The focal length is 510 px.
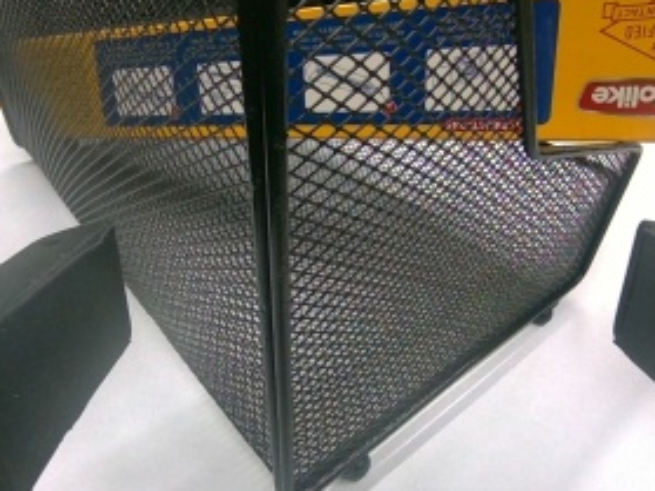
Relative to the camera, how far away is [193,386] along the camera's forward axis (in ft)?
0.642

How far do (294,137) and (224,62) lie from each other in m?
0.017

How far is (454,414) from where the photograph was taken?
0.187 metres

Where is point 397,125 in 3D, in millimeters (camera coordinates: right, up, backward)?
(14, 24, -101)

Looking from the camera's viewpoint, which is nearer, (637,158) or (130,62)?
(130,62)

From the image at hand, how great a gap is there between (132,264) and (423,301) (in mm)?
121

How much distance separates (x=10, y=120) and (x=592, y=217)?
0.331 m

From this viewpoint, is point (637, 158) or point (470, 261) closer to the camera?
point (470, 261)

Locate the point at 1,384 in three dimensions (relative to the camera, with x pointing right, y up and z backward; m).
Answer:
(-0.039, -0.017, -0.061)

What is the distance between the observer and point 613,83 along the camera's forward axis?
17.9 centimetres

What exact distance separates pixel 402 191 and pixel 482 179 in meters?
0.031

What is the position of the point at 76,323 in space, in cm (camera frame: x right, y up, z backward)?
(-3.8, -1.2, -7.8)

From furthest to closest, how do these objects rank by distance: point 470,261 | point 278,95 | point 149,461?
point 149,461, point 470,261, point 278,95

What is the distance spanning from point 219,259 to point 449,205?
2.29 inches

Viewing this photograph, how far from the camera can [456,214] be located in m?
0.132

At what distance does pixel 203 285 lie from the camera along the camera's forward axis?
5.56 inches

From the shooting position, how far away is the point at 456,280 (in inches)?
5.93

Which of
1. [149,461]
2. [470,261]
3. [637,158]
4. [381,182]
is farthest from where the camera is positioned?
[637,158]

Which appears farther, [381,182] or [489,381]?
[489,381]

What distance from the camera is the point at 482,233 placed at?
0.146 metres

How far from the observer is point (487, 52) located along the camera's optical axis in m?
0.106

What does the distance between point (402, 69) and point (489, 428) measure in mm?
141

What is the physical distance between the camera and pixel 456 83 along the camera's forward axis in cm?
10.5
